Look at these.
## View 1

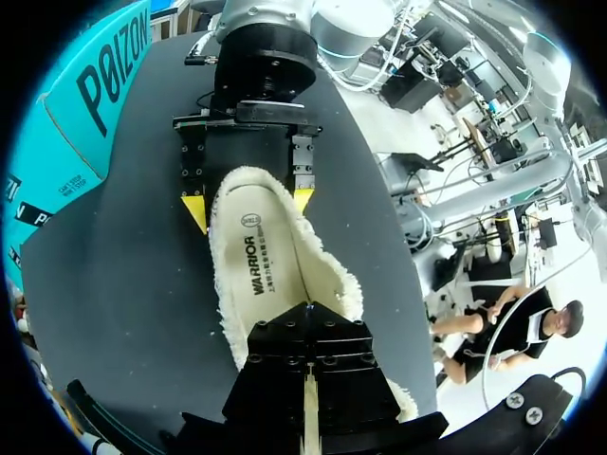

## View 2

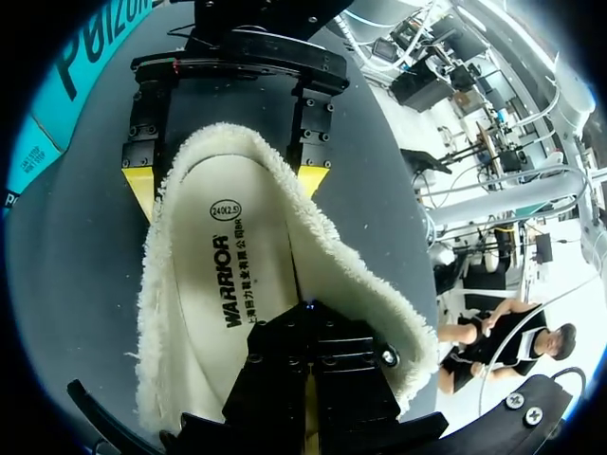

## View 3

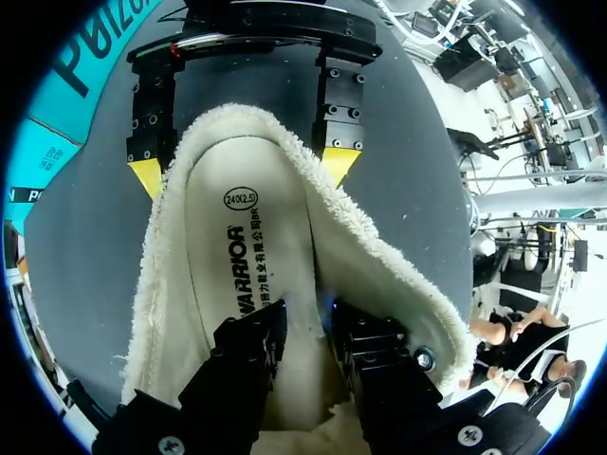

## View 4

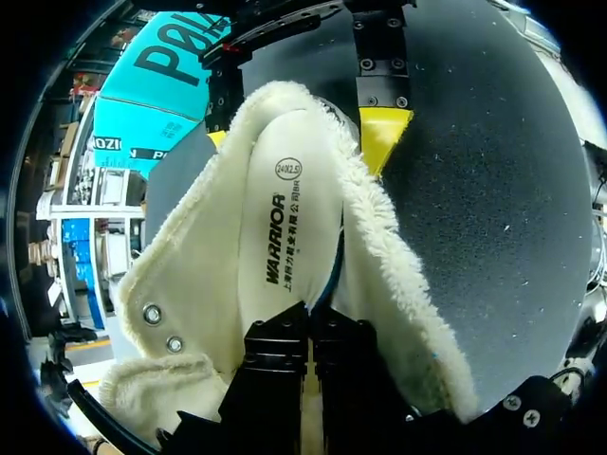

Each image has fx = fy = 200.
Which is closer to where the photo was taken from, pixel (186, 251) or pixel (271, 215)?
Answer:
pixel (186, 251)
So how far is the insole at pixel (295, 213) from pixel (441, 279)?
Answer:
approx. 85 millimeters
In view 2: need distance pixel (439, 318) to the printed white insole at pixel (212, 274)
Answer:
approx. 1829 millimeters
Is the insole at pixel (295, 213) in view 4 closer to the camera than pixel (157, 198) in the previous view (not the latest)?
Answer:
no
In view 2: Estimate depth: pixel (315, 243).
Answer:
approx. 97 millimeters
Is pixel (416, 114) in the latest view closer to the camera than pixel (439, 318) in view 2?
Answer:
yes
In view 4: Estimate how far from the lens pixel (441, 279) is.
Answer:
approx. 85 millimeters
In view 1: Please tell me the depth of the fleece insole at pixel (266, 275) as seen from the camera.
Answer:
approx. 167 millimeters
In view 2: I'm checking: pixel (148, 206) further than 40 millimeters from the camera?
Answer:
yes
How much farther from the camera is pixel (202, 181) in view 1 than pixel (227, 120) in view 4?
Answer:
42 millimeters
